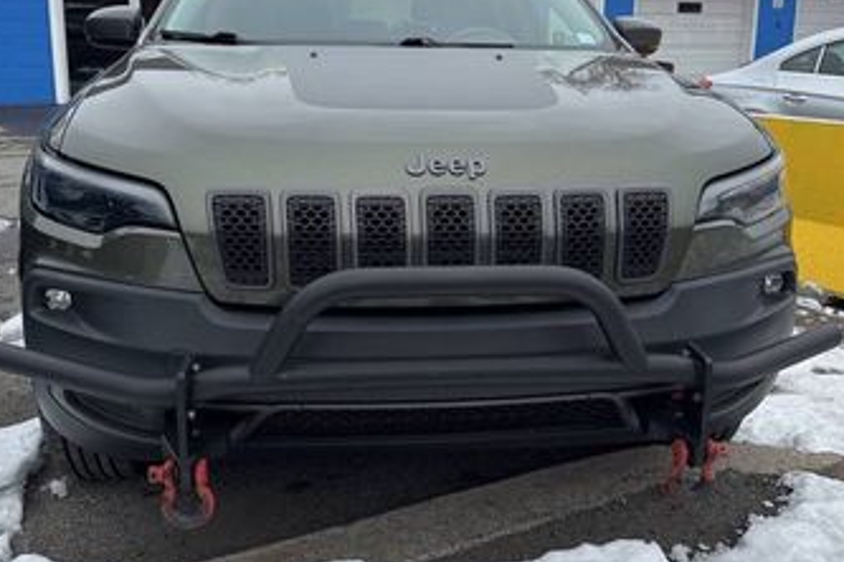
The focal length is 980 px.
[INFO] depth reading for the jeep hood near (401, 120): 2.34 m.
[INFO] camera-to-spot at pixel (198, 305) distance: 2.14 m.
[INFO] depth at the front bumper near (401, 348): 2.13 m.
[INFO] depth reading for the jeep front grille near (442, 231): 2.20 m.
[INFO] Distance (the jeep hood near (401, 120), the front bumper near (401, 348)): 0.55 m.
[INFO] the spot at pixel (295, 368) depth from viewpoint: 2.08 m.
[INFO] the spot at pixel (665, 178) depth from viewpoint: 2.34 m.
